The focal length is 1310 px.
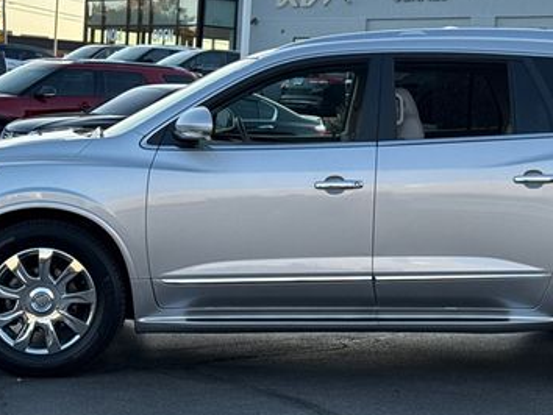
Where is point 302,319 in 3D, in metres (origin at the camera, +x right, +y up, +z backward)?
(0.14, -0.59, -6.91)

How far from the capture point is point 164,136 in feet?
22.9

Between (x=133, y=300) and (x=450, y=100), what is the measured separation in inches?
78.6

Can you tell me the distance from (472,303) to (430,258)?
343 mm

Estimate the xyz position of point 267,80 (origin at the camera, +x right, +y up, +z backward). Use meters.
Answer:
(-0.05, 0.69, -7.16)

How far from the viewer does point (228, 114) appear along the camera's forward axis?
7.13 m

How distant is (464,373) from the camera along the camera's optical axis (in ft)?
23.8

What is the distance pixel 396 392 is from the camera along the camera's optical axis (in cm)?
682

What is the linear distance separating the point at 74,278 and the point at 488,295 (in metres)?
2.17

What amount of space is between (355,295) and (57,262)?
1.57 m

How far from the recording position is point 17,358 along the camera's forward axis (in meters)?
6.92

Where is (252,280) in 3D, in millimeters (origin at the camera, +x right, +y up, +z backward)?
(-125, -376, -6841)

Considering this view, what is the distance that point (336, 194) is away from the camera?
22.3 feet

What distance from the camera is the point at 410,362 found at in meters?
7.52

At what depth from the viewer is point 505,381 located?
7103 millimetres

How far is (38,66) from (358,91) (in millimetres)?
12168

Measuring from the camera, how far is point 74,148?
7011mm

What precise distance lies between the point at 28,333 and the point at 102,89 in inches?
455
